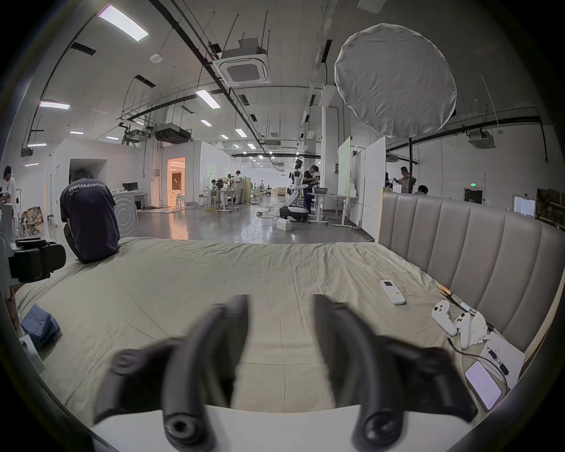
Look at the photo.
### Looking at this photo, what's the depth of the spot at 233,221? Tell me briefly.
Depth: 13.7 feet.

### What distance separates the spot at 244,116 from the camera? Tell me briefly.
About 20.6 feet.

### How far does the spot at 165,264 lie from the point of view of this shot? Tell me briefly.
Roughly 2.1 feet from the viewpoint.

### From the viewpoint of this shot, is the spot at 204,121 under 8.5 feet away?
no

